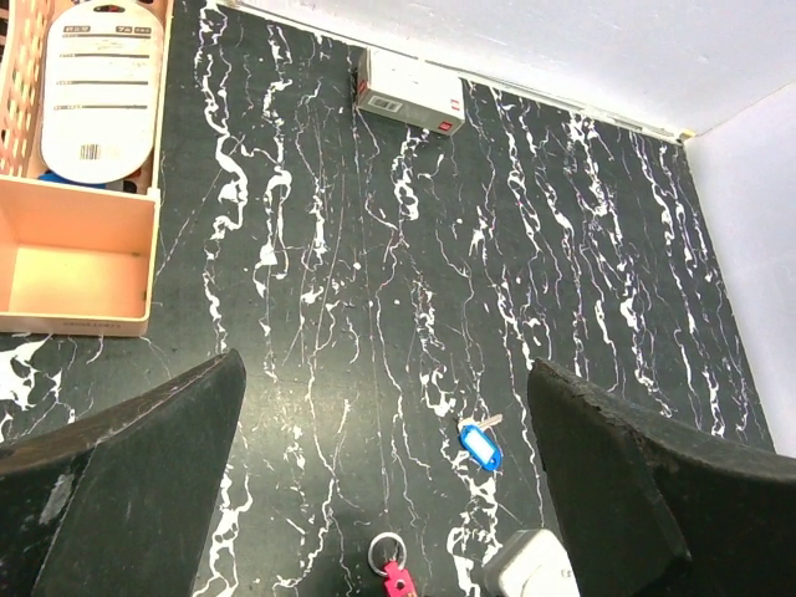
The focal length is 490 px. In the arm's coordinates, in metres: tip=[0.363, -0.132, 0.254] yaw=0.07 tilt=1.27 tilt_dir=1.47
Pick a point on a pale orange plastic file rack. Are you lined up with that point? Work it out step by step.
Pale orange plastic file rack: pixel (78, 245)
Going straight down, the gripper lands at: (228, 431)
Error right in the image ≈ -0.116 m
Error up in the image ≈ 0.116 m
Image right, in the arm's axes = (cos(yaw), sin(yaw)) = (cos(0.07), sin(0.07)) = (0.998, 0.070)
Image up, in the arm's axes = (-sin(yaw), cos(yaw)) = (-0.070, 0.998)
Move = error right × image right + error up × image up = -0.116 × (0.998, 0.070) + 0.116 × (-0.070, 0.998) = (-0.124, 0.108) m
Goal = tip + move = (0.363, -0.132) + (-0.124, 0.108) = (0.239, -0.024) m
Length of the move = √((-0.124)² + 0.108²) = 0.164 m
Lined up (within 0.02 m)? 0.164 ≥ 0.02, so no
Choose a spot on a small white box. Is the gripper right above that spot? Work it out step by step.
Small white box: pixel (407, 90)
Going straight down, the gripper lands at: (228, 431)
Error right in the image ≈ 0.127 m
Error up in the image ≈ 0.336 m
Image right, in the arm's axes = (cos(yaw), sin(yaw)) = (cos(0.07), sin(0.07)) = (0.998, 0.070)
Image up, in the arm's axes = (-sin(yaw), cos(yaw)) = (-0.070, 0.998)
Move = error right × image right + error up × image up = 0.127 × (0.998, 0.070) + 0.336 × (-0.070, 0.998) = (0.103, 0.344) m
Goal = tip + move = (0.363, -0.132) + (0.103, 0.344) = (0.466, 0.212) m
Length of the move = √(0.103² + 0.344²) = 0.359 m
Lined up (within 0.02 m)? 0.359 ≥ 0.02, so no
